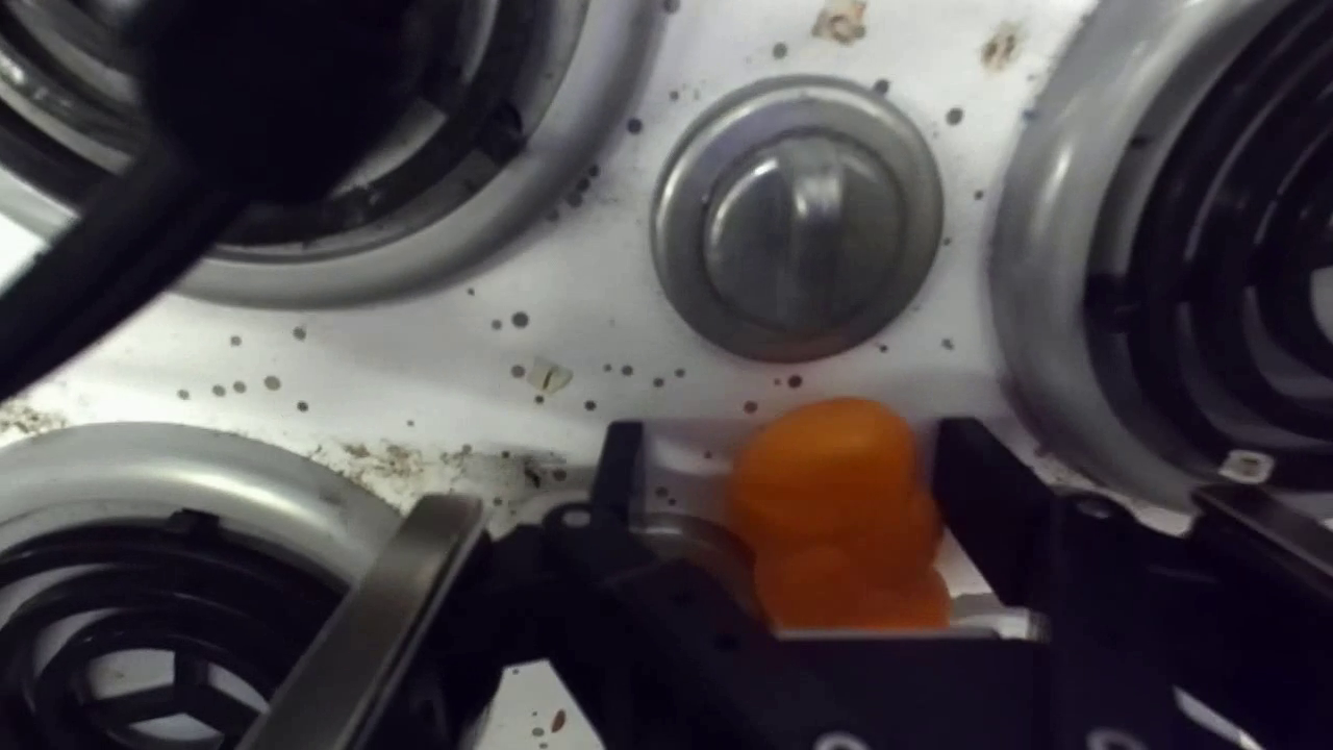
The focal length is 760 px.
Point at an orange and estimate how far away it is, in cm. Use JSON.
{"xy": [834, 501], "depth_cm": 15.2}
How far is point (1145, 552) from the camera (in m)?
0.11
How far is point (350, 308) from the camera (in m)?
0.14
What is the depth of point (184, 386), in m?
0.15
